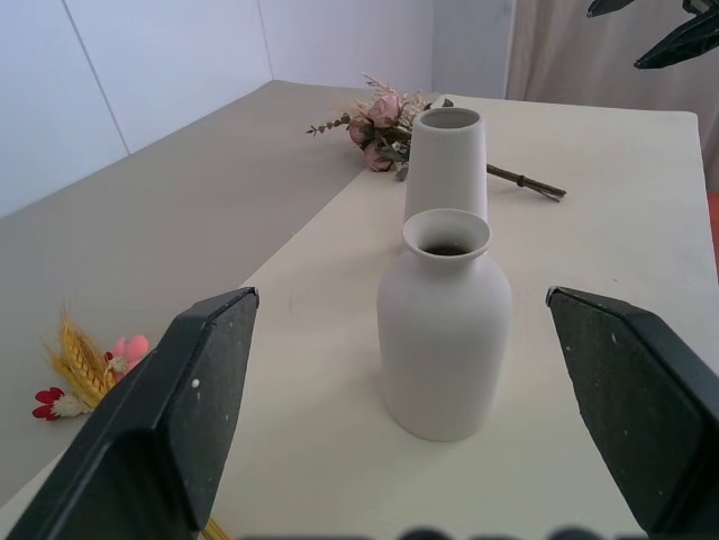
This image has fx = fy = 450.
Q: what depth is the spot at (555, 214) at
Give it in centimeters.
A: 48.1
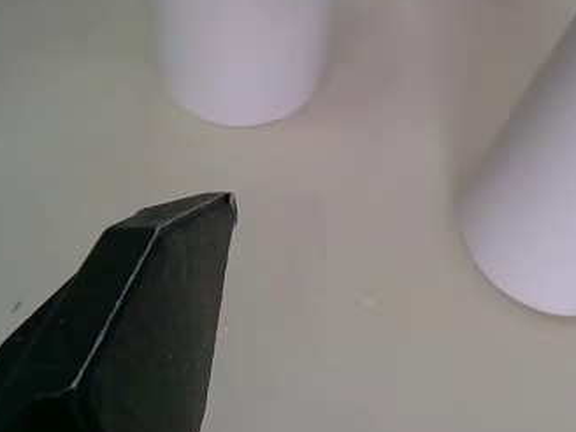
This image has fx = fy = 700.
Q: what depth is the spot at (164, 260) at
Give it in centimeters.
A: 7.8
